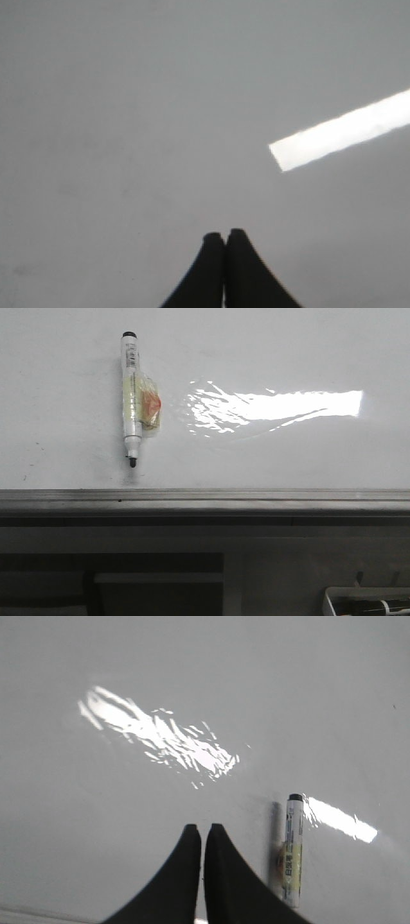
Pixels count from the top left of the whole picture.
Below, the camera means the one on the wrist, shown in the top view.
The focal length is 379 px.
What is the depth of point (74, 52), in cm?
45.3
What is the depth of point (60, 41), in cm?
47.6
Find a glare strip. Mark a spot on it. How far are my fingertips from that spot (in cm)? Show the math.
Where the fingertips would meet: at (230, 259), depth ~ 11.7 cm
Glare strip: at (373, 117), depth ~ 26.5 cm
Forward = object depth - fingertip depth = 26.5 - 11.7 = 14.8 cm
Right of the fingertips ~ 10.0 cm
Down from the fingertips ~ -5.8 cm
Straight-line distance = sqrt(forward**2 + right**2 + down**2) = sqrt(14.8**2 + 10.0**2 + (-5.8)**2) = 18.8 cm
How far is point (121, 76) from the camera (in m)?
0.40
